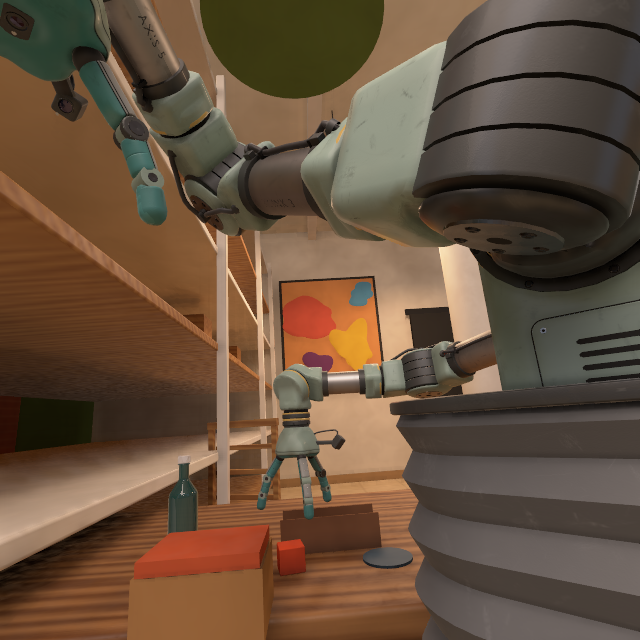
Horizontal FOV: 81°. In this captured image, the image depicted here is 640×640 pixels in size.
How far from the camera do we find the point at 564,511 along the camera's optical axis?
0.210 m

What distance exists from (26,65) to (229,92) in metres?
4.160

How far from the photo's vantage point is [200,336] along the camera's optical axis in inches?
71.11

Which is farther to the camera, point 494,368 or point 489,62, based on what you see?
point 494,368

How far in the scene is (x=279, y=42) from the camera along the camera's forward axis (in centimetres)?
239.3

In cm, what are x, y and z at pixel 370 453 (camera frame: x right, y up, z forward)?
(78.6, -207.8, 582.4)

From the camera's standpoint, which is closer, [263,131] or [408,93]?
[408,93]

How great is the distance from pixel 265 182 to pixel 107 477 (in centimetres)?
130.9

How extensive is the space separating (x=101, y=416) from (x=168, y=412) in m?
0.937

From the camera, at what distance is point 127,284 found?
1.078m

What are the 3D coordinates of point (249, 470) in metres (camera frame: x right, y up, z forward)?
(-0.389, -0.830, 2.063)

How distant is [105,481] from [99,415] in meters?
4.897

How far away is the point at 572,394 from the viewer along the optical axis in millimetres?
210

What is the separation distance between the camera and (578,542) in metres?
0.208

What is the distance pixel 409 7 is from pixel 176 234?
2.803 meters

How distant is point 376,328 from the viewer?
618.3 centimetres

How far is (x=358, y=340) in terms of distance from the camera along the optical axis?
19.997 ft

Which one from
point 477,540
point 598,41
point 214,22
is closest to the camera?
point 598,41

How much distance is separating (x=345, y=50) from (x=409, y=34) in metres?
1.268

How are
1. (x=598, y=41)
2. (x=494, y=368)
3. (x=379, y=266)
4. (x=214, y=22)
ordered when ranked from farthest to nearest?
(x=379, y=266), (x=494, y=368), (x=214, y=22), (x=598, y=41)

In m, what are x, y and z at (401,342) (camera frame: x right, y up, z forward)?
(1.367, -0.377, 6.276)

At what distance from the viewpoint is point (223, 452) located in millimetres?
2022

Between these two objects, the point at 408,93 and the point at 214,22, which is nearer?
the point at 408,93
